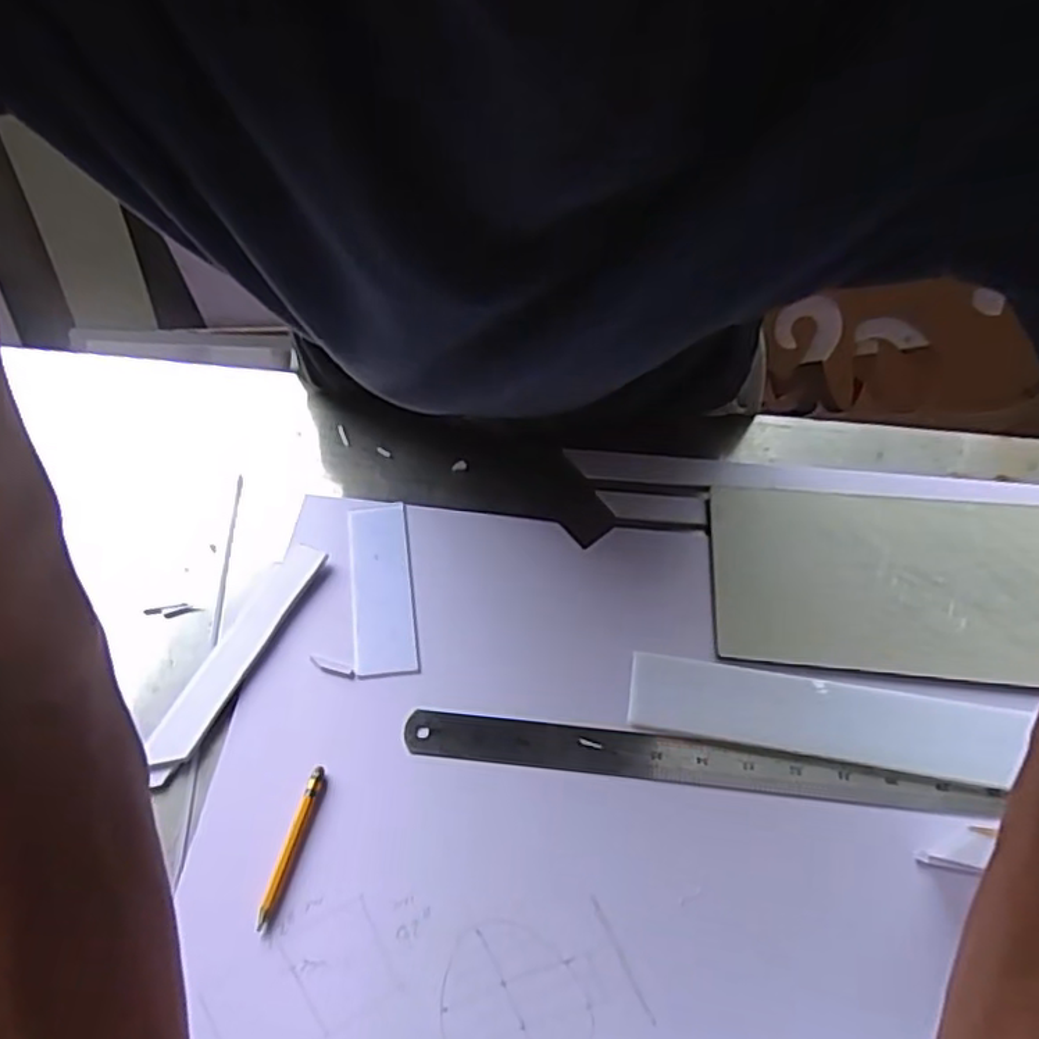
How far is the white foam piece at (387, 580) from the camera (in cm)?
53.8
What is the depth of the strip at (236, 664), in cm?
51.6
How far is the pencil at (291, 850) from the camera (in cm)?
44.4
